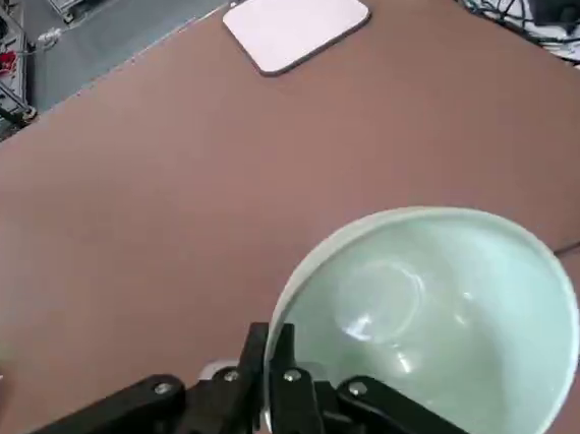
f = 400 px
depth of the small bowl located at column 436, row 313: 181 mm
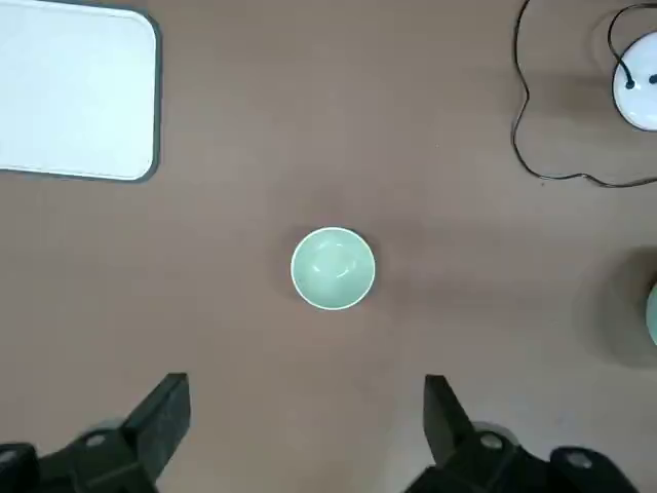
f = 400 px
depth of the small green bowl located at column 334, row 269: 608 mm
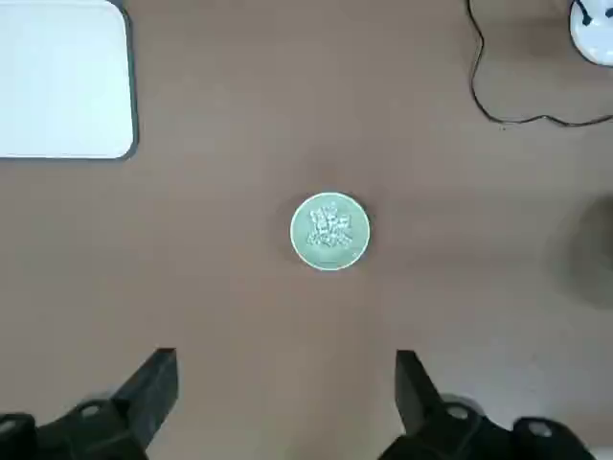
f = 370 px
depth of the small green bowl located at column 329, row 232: 594 mm
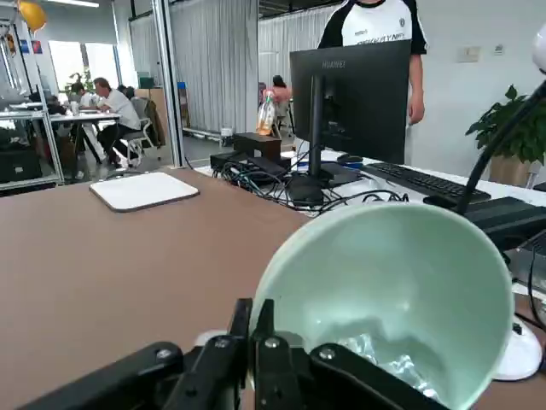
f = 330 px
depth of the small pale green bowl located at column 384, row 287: 192 mm
